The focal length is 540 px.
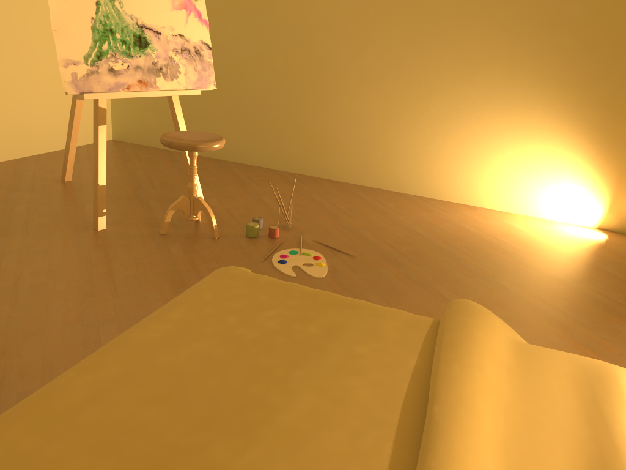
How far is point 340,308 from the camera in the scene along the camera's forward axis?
4.97ft

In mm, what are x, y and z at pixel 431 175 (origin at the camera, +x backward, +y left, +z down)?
(-4224, -922, -460)

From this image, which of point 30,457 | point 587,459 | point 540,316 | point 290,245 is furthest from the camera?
point 290,245

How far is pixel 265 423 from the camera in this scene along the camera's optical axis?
105cm

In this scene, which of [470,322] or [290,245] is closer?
[470,322]

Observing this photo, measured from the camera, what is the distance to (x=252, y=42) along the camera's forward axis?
4448mm

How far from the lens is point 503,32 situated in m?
3.75

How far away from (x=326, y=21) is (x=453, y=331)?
11.2 ft

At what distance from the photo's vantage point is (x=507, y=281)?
2.86 metres

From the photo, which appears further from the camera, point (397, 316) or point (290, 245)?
point (290, 245)

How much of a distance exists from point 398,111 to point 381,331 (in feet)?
9.99

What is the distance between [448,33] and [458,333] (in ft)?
10.3

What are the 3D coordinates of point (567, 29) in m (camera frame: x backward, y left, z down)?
(-3.60, -1.69, -1.37)

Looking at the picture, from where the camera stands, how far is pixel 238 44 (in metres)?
4.50

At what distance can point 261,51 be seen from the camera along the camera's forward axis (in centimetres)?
444

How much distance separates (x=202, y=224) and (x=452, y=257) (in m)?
1.49

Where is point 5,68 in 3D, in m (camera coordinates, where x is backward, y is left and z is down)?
(-4.06, 2.30, -1.25)

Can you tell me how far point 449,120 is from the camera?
13.3 feet

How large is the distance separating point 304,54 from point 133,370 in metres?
3.60

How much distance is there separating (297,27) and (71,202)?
217 cm

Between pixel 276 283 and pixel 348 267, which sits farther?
pixel 348 267

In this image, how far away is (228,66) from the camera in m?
4.59

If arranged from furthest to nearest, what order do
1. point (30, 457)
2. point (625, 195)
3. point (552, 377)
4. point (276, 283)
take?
point (625, 195) > point (276, 283) > point (552, 377) > point (30, 457)
